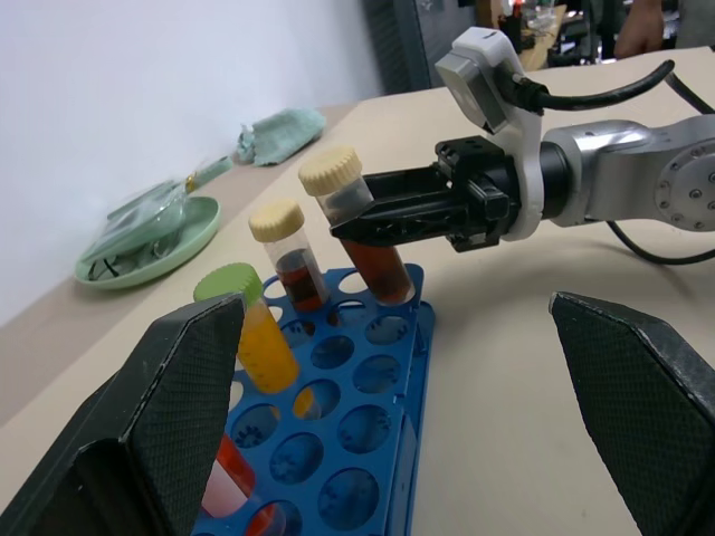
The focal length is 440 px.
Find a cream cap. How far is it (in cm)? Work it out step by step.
Position in the image: (331, 170)
Opposite edges: (302, 185), (357, 157)
Apparent size = sqrt((357 - 302)^2 + (185 - 157)^2) = 62 px
Actual size: about 3.2 cm
Distance = focal length * actual size / apparent size = 440 * 3.2 / 62 = 22.7 cm
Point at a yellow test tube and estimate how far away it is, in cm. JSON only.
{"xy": [264, 354], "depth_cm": 23.7}
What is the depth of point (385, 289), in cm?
27.9
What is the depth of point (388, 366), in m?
0.246
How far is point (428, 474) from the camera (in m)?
0.230
